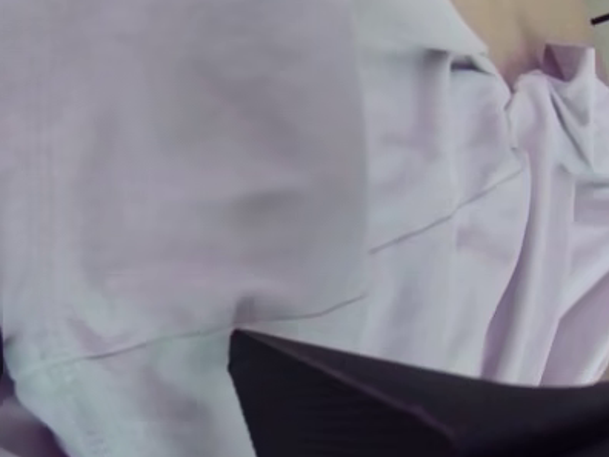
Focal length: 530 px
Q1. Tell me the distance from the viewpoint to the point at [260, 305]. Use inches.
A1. about 5.7 inches

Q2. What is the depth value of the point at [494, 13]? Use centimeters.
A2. about 35.7 centimeters

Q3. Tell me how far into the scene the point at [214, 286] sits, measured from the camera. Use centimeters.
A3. about 13.7 centimeters

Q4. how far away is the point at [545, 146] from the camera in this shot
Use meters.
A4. about 0.301 meters

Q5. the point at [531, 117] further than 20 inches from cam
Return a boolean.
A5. false

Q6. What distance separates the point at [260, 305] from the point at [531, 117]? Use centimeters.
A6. about 23.8 centimeters

